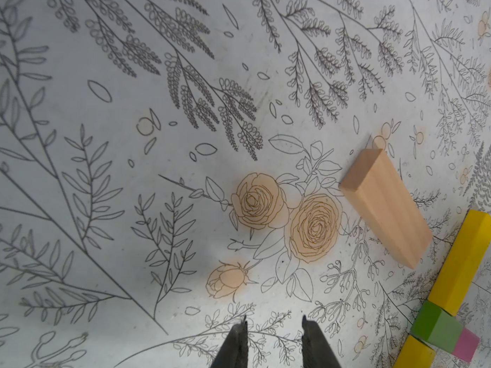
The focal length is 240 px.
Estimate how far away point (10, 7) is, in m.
0.068
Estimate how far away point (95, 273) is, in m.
0.090
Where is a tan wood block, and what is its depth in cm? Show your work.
Pixel: (386, 208)
Edge pixels: (362, 219), (409, 193)
Size in the image = sqrt((409 - 362)^2 + (219 - 193)^2) = 54 px
Actual size: about 3.5 cm
Distance = focal length * actual size / size in the image = 240 * 3.5 / 54 = 15.6 cm
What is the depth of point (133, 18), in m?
0.081
